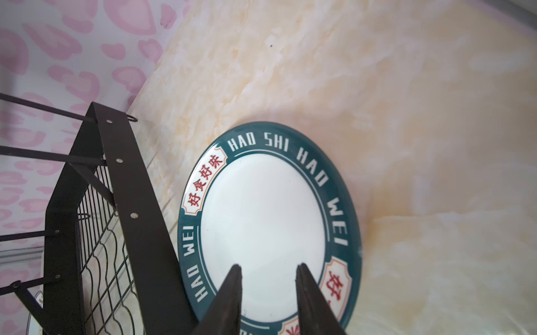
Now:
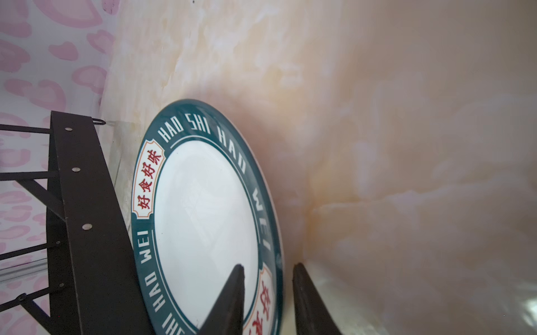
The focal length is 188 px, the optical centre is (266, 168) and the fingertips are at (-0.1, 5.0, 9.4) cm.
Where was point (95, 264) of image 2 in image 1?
[143, 251]
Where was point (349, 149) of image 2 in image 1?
[408, 178]
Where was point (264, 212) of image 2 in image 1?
[344, 216]
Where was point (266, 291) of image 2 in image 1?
[335, 278]
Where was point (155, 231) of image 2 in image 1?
[201, 227]
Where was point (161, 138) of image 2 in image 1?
[228, 147]
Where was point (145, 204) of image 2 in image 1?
[195, 202]
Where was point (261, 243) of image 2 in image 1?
[332, 241]
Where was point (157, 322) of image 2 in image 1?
[200, 311]
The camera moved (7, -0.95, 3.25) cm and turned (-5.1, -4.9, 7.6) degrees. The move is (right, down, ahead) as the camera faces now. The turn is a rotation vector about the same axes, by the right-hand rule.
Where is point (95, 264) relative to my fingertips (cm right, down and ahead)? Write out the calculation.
Match in image 1: (143, 251)
Lens distortion: small
With the camera's turn undone = (143, 251) rotated by (5.1, 4.9, -7.6) degrees = (178, 241)
Shift in x = 178 - 95 = 83 px
Pixels from centre = 178 - 266 = -88 px
Depth = (focal length · move right - pixels from centre · move ahead) / shift = (188 · 7 - (-88) · 3.25) / 83 = (1316 - (-286)) / 83 = 1602 / 83 = 19.3 cm
Right of the camera ≈ -17.7 cm
Down from the camera ≈ 9.4 cm
From the fingertips = (right, down, depth) - fingertips = (-17.7, 9.4, 19.3) - (-0.1, 5.0, 9.4) = (-17.6, 4.4, 9.9) cm
Would closing now pinch that exact spot? no
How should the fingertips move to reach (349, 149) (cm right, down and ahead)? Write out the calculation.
Match in image 1: (408, 178)
Lens distortion: small
With the camera's turn undone = (408, 178) rotated by (5.1, 4.9, -7.6) degrees = (435, 140)
Shift in x = 435 - 349 = 86 px
Pixels from centre = 435 - 266 = 169 px
Depth = (focal length · move right - pixels from centre · move ahead) / shift = (188 · 7 - 169 · 3.25) / 86 = (1316 - 549.25) / 86 = 766.75 / 86 = 8.9 cm
Right of the camera = (x - centre x) · depth / focal length = (349 - 266) · 8.9 / 188 = 3.9 cm
Down from the camera = (y - centre y) · depth / focal length = (149 - 168) · 8.9 / 188 = -0.9 cm
From the fingertips = (right, down, depth) - fingertips = (3.9, -0.9, 8.9) - (-0.1, 5.0, 9.4) = (4.0, -5.9, -0.5) cm
Would closing now pinch that exact spot? no
